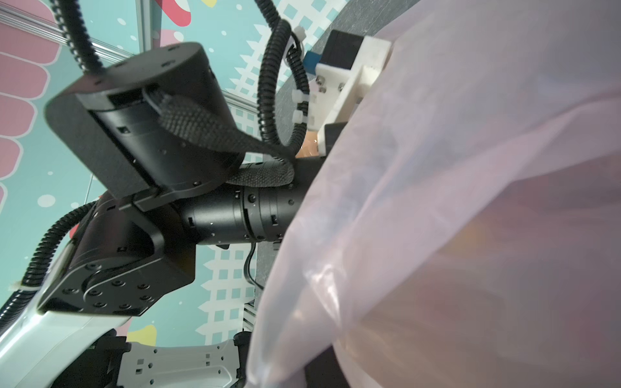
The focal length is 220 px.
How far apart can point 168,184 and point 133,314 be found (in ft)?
0.356

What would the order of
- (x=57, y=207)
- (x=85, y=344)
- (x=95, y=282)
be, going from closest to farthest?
(x=95, y=282) < (x=85, y=344) < (x=57, y=207)

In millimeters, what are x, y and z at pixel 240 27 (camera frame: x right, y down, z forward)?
(-188, -429, 625)

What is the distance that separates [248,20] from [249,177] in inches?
25.49

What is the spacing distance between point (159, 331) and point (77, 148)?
74.6 centimetres

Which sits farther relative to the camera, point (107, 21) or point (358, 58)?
point (107, 21)

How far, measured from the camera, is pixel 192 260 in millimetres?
151

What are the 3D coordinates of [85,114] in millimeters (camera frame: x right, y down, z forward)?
(-82, -25, 81)

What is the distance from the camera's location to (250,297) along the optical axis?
0.782 metres

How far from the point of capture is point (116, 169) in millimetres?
98

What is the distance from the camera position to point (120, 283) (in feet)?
0.433

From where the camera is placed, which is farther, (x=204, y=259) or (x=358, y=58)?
(x=204, y=259)

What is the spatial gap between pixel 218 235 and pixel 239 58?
73.8 cm

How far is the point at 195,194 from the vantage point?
11.6 cm

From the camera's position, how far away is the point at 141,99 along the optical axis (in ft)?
0.267

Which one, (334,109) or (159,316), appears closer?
(334,109)

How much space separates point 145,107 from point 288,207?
0.082 metres

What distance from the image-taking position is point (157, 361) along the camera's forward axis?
12.31 inches

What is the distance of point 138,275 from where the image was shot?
5.13 inches

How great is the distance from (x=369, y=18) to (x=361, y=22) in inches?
0.93

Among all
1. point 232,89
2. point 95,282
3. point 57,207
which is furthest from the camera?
point 232,89

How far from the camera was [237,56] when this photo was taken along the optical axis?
71.7 centimetres

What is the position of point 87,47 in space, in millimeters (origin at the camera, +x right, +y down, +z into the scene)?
(-88, -53, 88)
